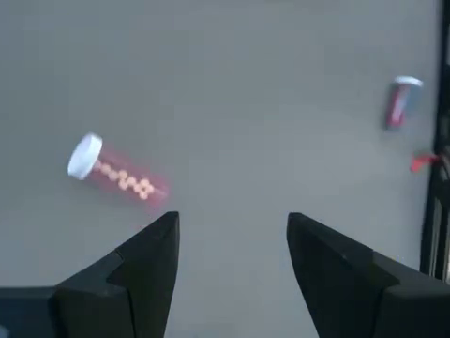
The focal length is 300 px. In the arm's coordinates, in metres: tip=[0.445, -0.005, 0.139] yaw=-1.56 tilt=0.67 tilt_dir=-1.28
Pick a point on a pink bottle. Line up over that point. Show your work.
Pink bottle: at (114, 176)
Where the gripper would land: (114, 175)
Offset right in the picture ~ 0.000 m
Offset up in the picture ~ -0.001 m
Picture right, in the arm's axes = (cos(yaw), sin(yaw)) = (cos(-1.56), sin(-1.56)) = (0.011, -1.000)
Picture up, in the arm's axes = (-sin(yaw), cos(yaw)) = (1.000, 0.011)
Move = offset right * picture right + offset up * picture up = 0.000 * (0.011, -1.000) + (-0.001) * (1.000, 0.011) = (-0.001, 0.000) m
Target = tip + move = (0.445, -0.005) + (-0.001, 0.000) = (0.444, -0.005) m
Distance to move = sqrt((-0.001)**2 + 0.000**2) = 0.001 m
Already lined up (within 0.02 m)? 0.001 < 0.02, so yes
